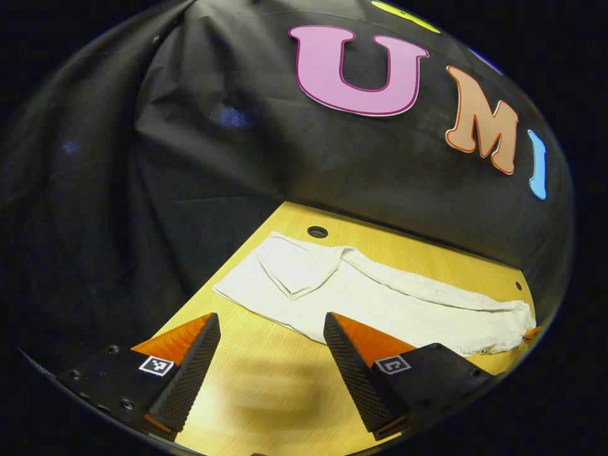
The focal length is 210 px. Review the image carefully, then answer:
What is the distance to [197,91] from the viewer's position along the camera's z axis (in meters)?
0.083

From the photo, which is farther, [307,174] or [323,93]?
[307,174]

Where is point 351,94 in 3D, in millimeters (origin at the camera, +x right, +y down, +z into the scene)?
(27, -76, 79)

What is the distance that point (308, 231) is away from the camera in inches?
4.73

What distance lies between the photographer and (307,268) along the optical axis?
8.7cm

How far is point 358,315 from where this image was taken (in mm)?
76

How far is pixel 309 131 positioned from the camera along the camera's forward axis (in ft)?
0.326

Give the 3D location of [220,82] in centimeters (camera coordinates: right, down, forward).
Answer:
(-4.3, -9.7, 8.1)

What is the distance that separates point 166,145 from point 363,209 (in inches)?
5.41

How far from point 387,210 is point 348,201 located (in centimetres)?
2.5

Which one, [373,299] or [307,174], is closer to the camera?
[373,299]

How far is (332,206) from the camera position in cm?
13.2

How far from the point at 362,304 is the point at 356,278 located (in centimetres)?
1.4

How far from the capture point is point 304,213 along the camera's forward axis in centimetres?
13.6

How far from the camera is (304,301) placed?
76mm

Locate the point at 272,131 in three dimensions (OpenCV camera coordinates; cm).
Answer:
(-1.6, -6.4, 10.4)

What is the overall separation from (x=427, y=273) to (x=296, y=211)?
0.315 ft

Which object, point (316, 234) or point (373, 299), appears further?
point (316, 234)

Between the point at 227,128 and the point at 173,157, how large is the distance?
43 mm

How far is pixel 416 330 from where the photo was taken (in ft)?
0.239
